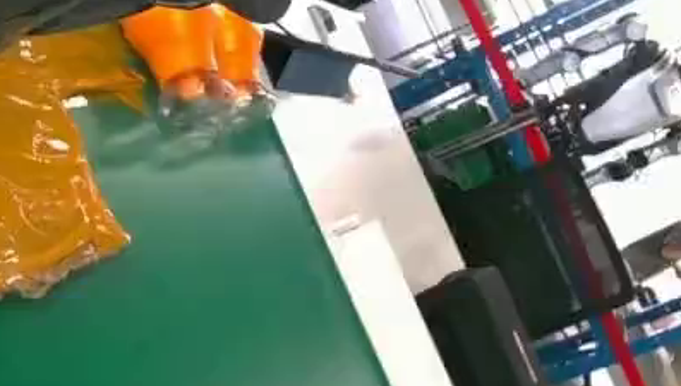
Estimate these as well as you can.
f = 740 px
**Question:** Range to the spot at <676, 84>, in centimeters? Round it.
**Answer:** Depth: 281 cm.

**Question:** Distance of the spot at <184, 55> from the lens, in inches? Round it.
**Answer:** 23 in.

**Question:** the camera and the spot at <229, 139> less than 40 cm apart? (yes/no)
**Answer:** no

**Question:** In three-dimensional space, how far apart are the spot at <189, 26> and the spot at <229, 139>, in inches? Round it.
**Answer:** Around 6 in, point to point.

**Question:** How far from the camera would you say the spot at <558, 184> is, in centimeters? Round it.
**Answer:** The camera is 206 cm from the spot at <558, 184>.

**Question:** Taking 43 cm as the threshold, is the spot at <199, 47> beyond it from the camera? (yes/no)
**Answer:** yes

